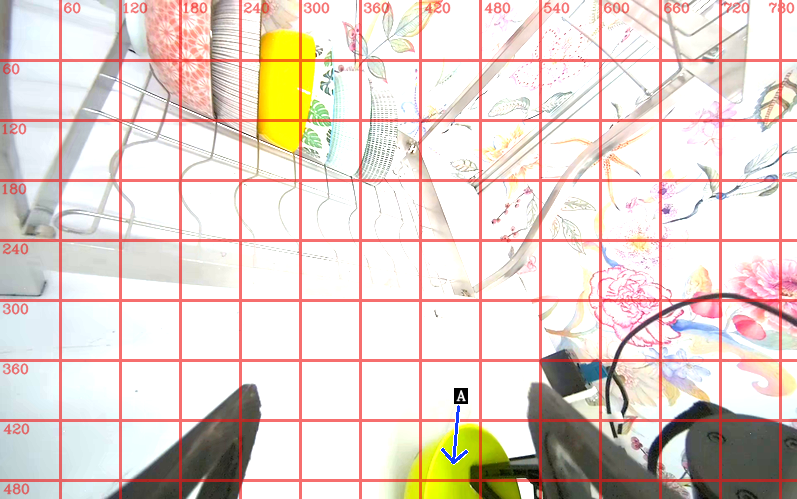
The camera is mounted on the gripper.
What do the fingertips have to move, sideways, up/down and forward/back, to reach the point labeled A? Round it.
right 0.05 metres, down 0.20 metres, forward 0.08 metres
